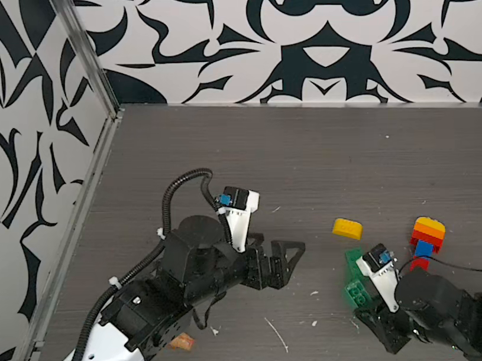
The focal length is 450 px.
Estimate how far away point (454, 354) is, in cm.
83.8
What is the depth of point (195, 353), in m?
0.84
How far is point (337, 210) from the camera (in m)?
1.04
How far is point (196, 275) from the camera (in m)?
0.56
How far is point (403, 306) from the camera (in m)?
0.56
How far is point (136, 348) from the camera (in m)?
0.50
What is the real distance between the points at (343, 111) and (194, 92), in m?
0.42
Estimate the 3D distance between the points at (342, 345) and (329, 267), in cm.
15.8
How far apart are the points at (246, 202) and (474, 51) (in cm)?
78.6
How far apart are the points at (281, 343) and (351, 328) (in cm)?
13.8
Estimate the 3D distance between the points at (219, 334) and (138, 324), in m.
0.37
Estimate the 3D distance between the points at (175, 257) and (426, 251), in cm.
58.7
